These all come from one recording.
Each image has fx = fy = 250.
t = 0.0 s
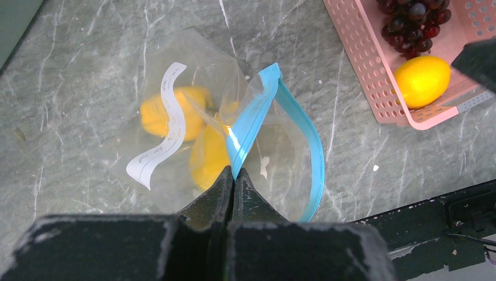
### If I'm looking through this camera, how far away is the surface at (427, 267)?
40.4 centimeters

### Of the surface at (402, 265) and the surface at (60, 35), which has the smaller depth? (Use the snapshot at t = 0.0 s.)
the surface at (60, 35)

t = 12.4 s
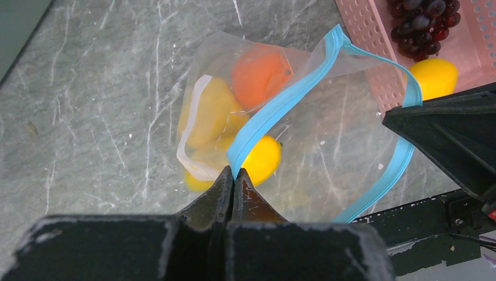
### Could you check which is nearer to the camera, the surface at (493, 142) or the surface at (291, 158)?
the surface at (493, 142)

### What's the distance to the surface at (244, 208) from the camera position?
8.5 centimeters

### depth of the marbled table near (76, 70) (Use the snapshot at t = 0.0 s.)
35.0 centimeters

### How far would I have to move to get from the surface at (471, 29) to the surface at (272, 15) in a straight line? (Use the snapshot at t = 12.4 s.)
32.1 centimeters

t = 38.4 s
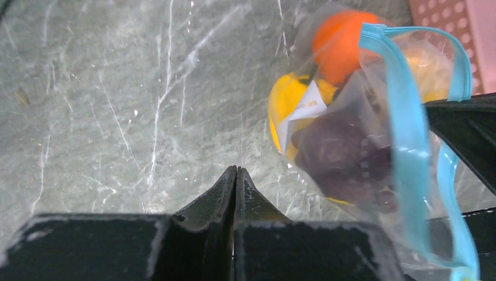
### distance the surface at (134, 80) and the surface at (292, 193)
24.2 centimeters

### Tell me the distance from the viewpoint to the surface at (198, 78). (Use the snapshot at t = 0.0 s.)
35.8 centimeters

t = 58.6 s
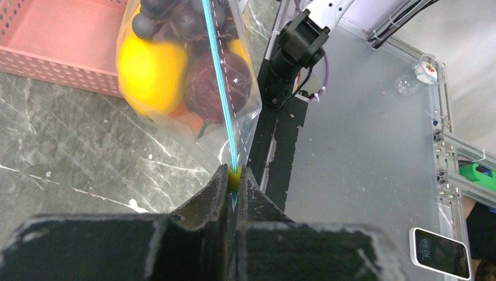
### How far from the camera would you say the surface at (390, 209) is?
54.1 centimeters

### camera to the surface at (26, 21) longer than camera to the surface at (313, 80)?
no

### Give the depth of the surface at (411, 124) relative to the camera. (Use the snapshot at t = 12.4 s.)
18.1 centimeters

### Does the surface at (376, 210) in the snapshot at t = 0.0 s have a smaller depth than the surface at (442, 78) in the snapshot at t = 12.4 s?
no

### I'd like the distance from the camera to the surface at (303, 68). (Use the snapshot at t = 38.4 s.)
29.7 centimeters

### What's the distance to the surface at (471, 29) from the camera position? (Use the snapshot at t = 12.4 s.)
39.8 centimeters

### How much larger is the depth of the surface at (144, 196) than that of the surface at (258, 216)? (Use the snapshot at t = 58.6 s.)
31.7 centimeters

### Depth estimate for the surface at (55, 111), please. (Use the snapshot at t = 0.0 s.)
35.0 centimeters

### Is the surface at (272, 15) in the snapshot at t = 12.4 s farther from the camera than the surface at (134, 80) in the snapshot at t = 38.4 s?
yes

